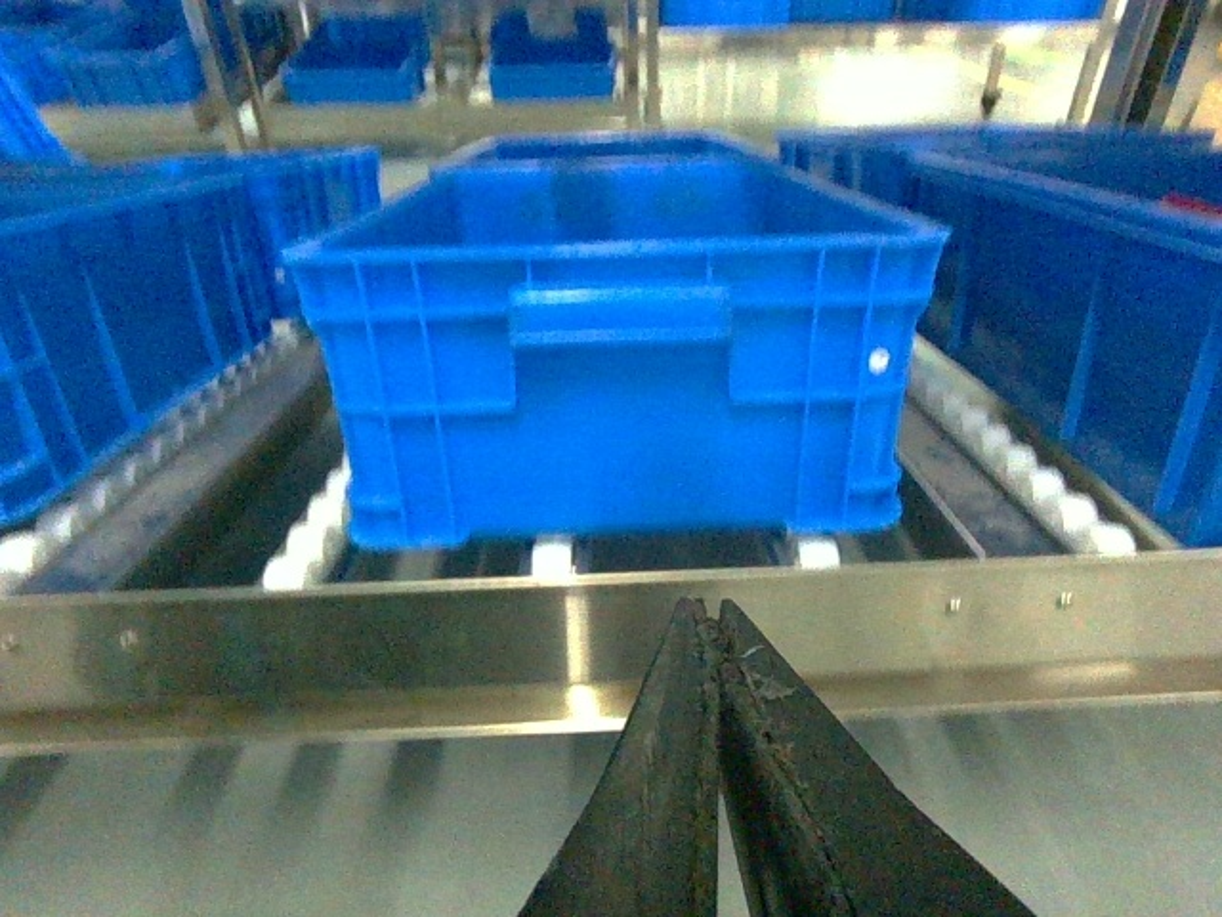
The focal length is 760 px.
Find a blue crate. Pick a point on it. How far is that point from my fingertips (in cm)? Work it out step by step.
Where the fingertips would meet: pixel (696, 647), depth ≈ 10.1 cm
Blue crate: pixel (596, 344), depth ≈ 36.9 cm
Ahead = object depth − fingertip depth = 36.9 − 10.1 = 26.8 cm
Right of the fingertips ≈ -2.5 cm
Down from the fingertips ≈ -8.6 cm
Total distance = √(ahead² + right² + down²) = √(26.8² + (-2.5)² + (-8.6)²) = 28.3 cm
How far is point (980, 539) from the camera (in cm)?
43.9
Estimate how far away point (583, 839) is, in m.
0.06
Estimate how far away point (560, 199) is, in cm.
75.7
